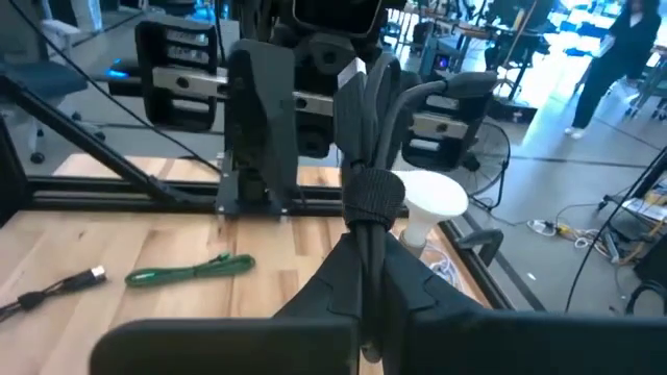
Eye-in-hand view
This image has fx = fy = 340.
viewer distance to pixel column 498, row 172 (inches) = 93.1
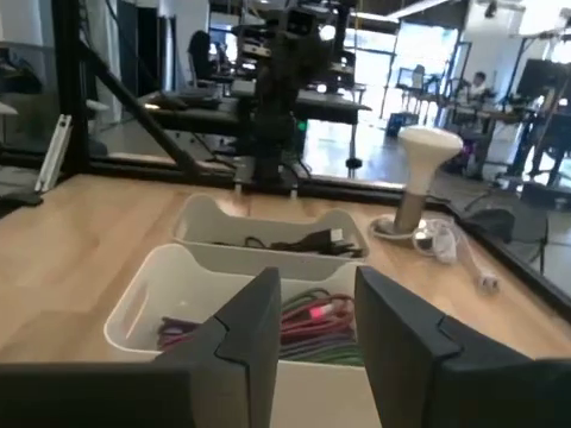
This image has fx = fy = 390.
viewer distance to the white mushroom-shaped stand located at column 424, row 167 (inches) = 22.6
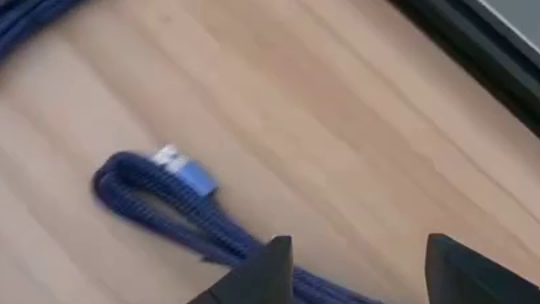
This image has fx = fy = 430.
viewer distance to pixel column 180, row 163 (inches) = 7.4
